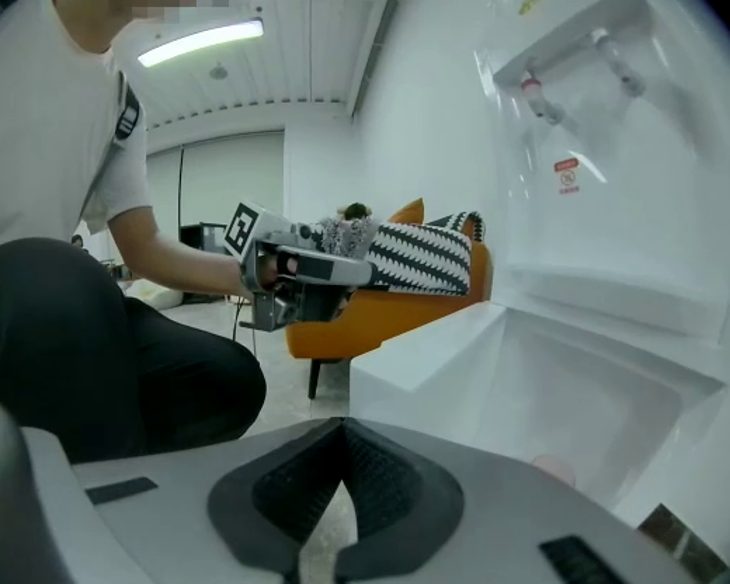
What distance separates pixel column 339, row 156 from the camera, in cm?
From where the picture was taken, pixel column 339, row 156 is about 279.1 centimeters away.
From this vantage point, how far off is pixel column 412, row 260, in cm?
Pixel column 412, row 260 lies at roughly 58.7 centimeters from the camera.
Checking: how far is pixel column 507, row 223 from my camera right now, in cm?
Along the camera's viewing axis, pixel column 507, row 223 is 26.0 centimeters out.
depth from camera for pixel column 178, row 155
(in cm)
Pixel column 178, row 155 sits 240.1 centimeters from the camera.
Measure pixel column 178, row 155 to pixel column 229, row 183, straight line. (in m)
The Euclidean distance from pixel column 178, row 155 to pixel column 229, row 183 measures 1.123 meters.
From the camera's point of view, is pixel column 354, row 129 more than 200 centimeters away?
yes
